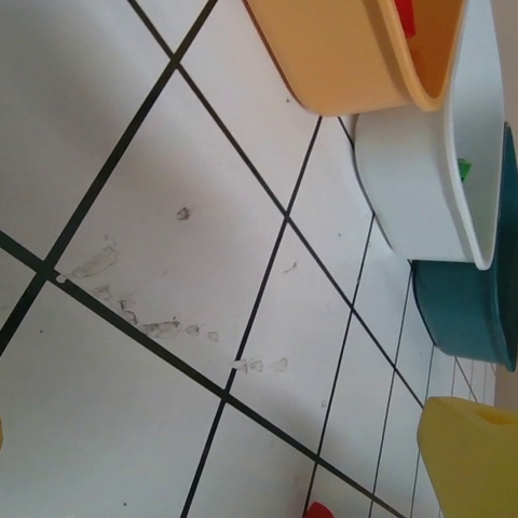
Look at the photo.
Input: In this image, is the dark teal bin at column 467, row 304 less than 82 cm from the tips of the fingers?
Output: Yes.
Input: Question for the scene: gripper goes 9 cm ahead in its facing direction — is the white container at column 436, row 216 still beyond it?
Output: Yes.
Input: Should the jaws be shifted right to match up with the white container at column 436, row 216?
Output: Yes.
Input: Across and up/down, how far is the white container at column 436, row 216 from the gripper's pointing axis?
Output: Right by 15.4 cm; down by 2.7 cm.
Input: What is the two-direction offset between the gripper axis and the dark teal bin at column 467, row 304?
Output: Right by 22.2 cm; down by 12.0 cm.
